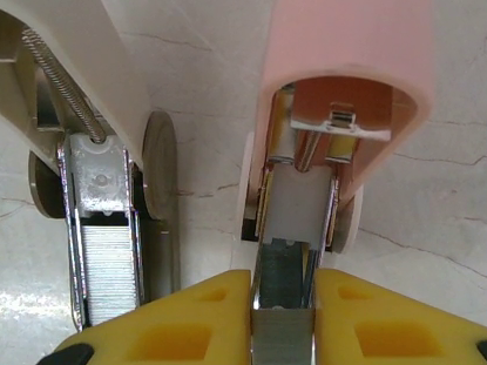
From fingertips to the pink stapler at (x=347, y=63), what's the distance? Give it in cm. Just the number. 6.0
